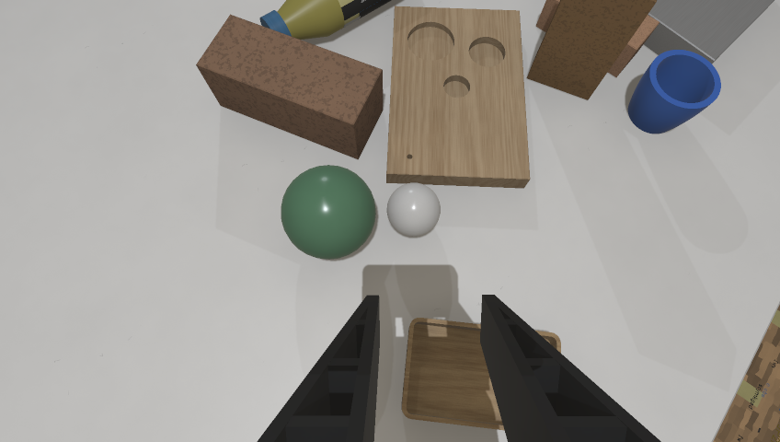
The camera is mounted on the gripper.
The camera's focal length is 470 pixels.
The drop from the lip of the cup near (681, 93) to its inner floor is 4.1 cm.
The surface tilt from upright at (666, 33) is 1 degree.
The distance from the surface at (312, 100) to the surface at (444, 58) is 12.8 cm.
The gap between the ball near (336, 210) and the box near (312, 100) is 2.7 cm.
